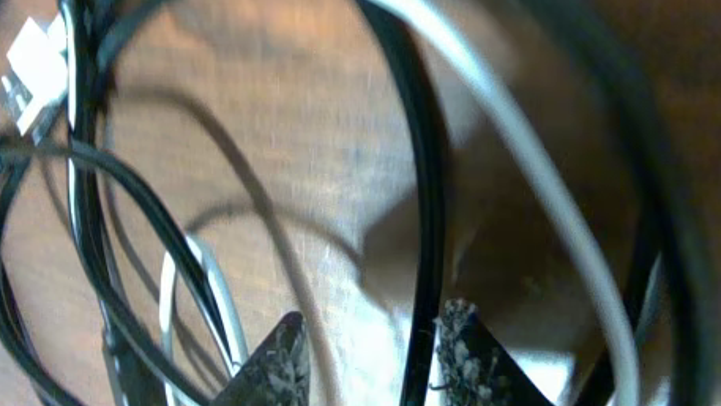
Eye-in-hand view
> checking depth order, pixel column 631, row 146 or pixel column 38, row 289 nearer the camera?
pixel column 631, row 146
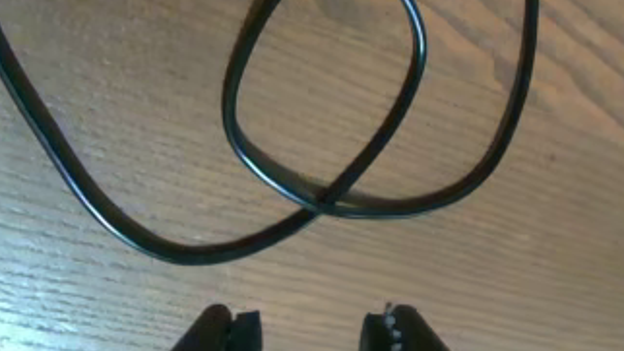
> checking depth order, pixel column 88, row 99 or pixel column 287, row 225 nearer the camera?
pixel column 88, row 99
